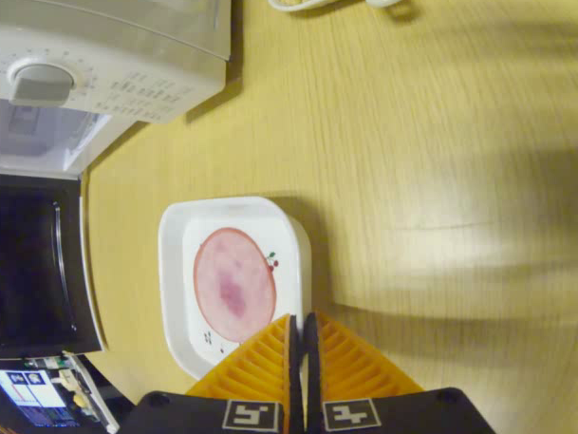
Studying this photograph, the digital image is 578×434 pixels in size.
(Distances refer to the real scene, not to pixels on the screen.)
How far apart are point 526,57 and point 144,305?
41.8 centimetres

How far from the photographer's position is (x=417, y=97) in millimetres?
139

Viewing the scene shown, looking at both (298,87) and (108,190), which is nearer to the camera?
(298,87)

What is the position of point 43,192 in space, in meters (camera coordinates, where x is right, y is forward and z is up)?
(-0.435, 0.404, 0.040)

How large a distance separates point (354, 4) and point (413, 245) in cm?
17.9

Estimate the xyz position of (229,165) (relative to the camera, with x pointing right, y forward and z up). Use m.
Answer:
(-0.045, 0.222, 0.043)

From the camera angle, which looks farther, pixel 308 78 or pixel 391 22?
pixel 308 78

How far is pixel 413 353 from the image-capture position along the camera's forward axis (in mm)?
136

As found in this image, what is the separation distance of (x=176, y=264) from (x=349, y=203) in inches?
6.07

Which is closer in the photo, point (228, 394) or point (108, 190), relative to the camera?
point (228, 394)

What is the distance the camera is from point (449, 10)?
120 millimetres

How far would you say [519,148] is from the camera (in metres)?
0.11

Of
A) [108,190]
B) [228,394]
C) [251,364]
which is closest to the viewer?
[228,394]

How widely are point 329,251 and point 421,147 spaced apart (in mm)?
80

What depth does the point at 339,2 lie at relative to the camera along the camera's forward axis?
15.9 cm

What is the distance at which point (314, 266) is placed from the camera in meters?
0.17

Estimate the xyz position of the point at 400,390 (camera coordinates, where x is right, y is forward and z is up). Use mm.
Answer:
(36, 80, -66)

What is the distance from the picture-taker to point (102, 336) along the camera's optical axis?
1.456ft

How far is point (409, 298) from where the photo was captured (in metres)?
0.14

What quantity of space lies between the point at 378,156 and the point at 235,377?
5.32 inches

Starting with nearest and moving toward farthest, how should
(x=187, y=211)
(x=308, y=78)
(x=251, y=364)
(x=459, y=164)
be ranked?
(x=251, y=364) < (x=459, y=164) < (x=308, y=78) < (x=187, y=211)

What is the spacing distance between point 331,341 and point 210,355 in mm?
146

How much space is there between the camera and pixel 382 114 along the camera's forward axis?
0.15 meters
